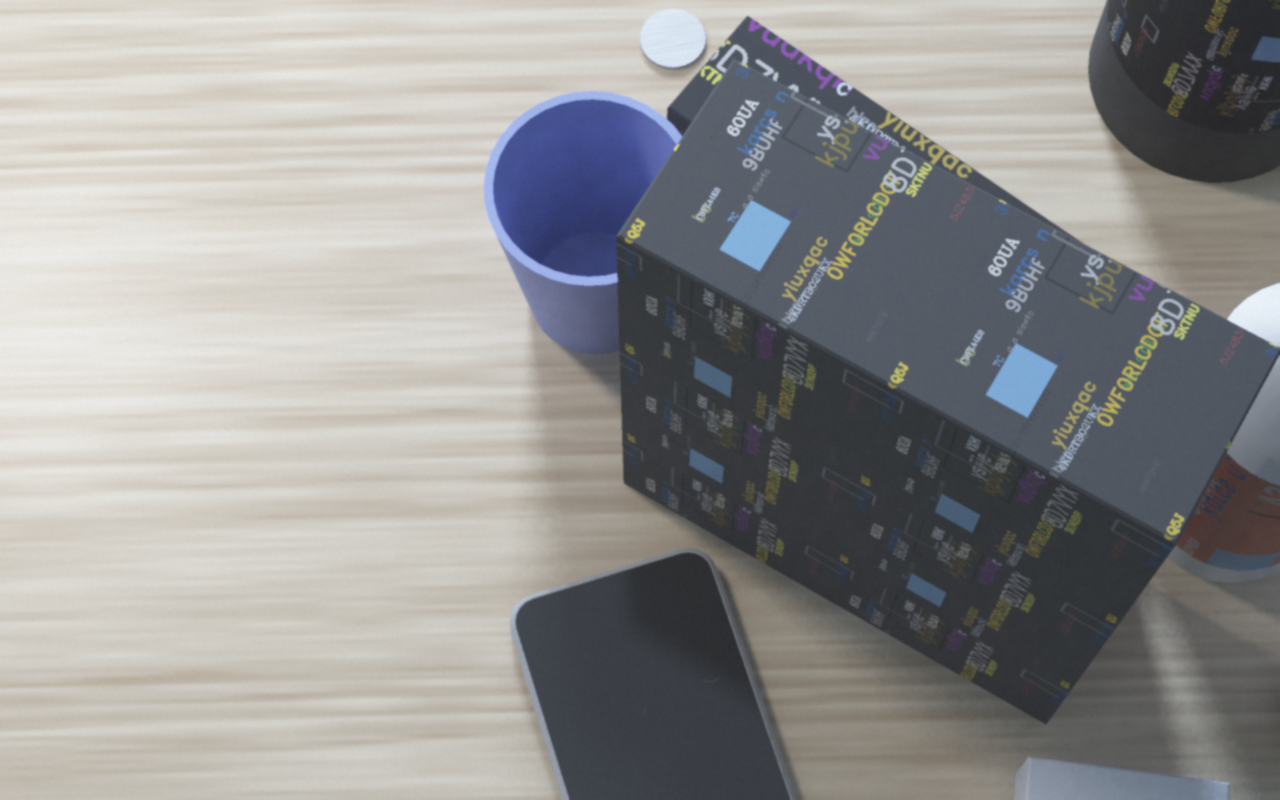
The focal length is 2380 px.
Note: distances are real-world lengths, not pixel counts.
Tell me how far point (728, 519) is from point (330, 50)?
0.241 meters

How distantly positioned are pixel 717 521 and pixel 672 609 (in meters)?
0.033

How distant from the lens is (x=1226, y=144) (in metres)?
0.835

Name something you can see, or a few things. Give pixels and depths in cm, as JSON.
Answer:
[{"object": "cup", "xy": [573, 206], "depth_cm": 83.6}]

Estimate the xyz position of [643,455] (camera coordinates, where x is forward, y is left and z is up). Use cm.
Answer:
(78.3, -0.1, -1.8)

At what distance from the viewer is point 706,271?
62.5cm

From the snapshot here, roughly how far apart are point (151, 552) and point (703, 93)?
24.9cm

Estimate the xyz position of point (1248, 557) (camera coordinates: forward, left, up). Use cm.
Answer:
(78.3, -20.0, -5.2)

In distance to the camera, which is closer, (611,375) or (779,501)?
(779,501)

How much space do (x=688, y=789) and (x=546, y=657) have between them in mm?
65

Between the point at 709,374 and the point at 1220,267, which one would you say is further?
the point at 1220,267

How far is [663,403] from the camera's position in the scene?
72.6 centimetres

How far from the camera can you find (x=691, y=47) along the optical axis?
2.893ft

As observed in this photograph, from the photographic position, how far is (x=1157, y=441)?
1.995 ft

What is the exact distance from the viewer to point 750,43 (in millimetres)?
842

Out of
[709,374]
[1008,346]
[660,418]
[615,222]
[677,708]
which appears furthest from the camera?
[615,222]

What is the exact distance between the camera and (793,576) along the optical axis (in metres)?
0.808

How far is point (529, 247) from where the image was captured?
2.723ft
